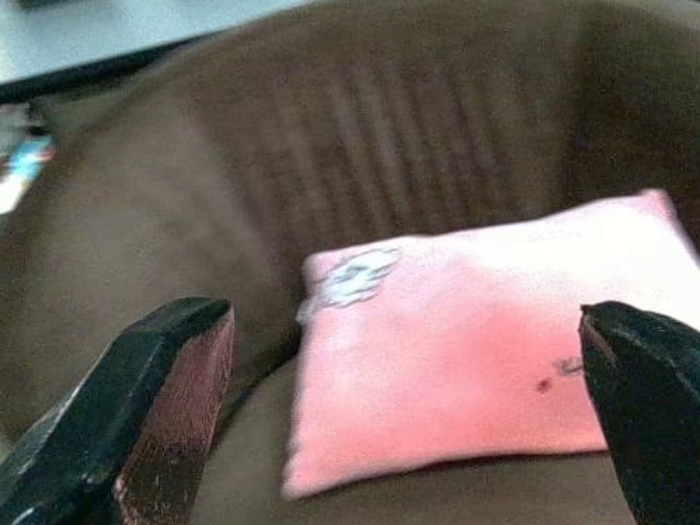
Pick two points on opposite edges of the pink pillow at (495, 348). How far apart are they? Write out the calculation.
Actual size: about 19.8 cm
Opposite edges: (473, 230), (515, 452)
Size in pixels = sqrt((515 - 473)^2 + (452 - 230)^2) = 226 px
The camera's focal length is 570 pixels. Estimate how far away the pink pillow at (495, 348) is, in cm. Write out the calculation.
Distance from the camera = focal length * actual size / size in pixels = 570 * 19.8 / 226 = 49.9 cm
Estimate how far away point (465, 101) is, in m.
0.609
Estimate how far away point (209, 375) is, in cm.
9.1
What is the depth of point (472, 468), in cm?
48.3
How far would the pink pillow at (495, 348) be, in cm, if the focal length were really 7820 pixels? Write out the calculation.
Distance from the camera = focal length * actual size / size in pixels = 7820 * 19.8 / 226 = 685.1 cm
